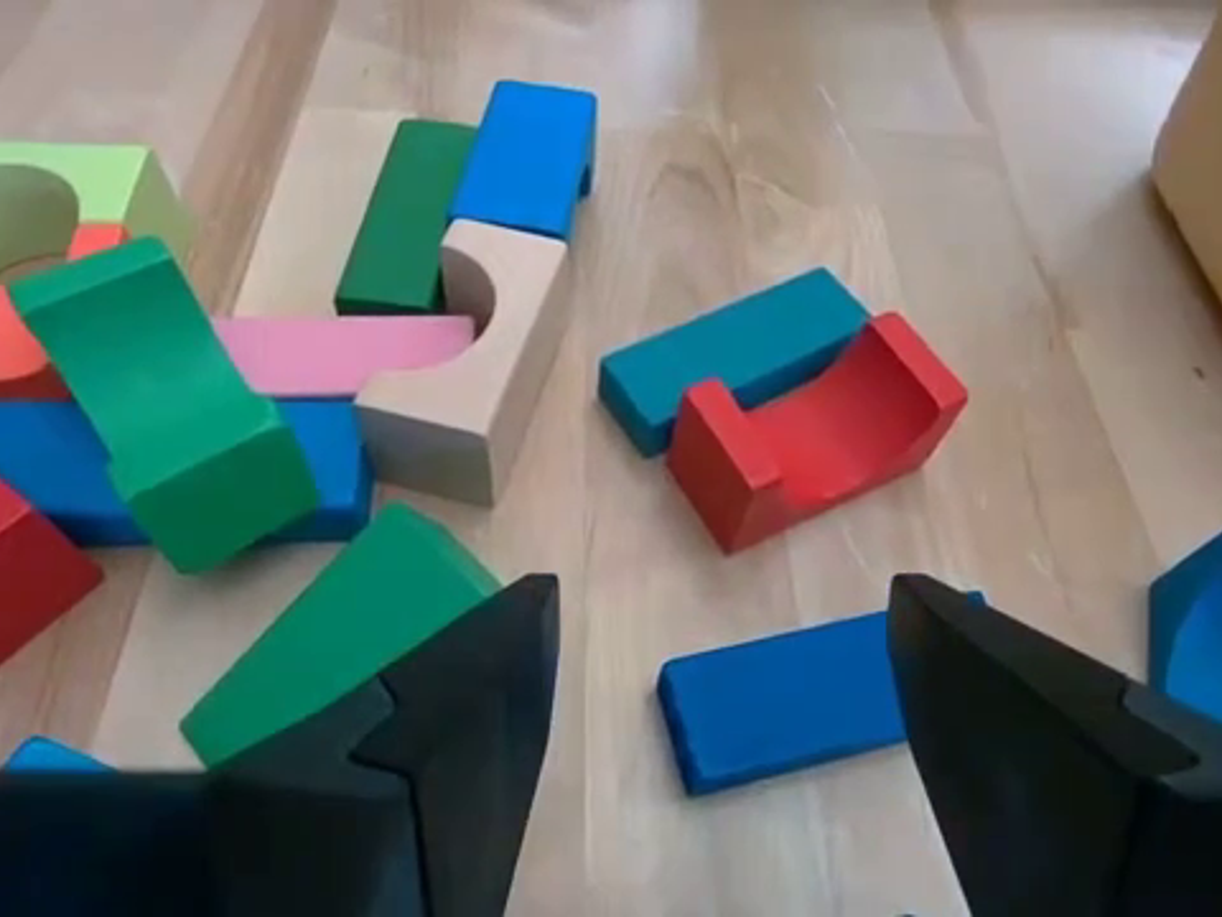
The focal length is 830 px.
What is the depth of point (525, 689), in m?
0.088
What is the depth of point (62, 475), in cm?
16.9
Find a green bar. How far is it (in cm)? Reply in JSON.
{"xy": [390, 284], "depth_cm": 20.6}
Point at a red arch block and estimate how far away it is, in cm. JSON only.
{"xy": [734, 454], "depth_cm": 17.1}
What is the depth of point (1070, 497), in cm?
20.9
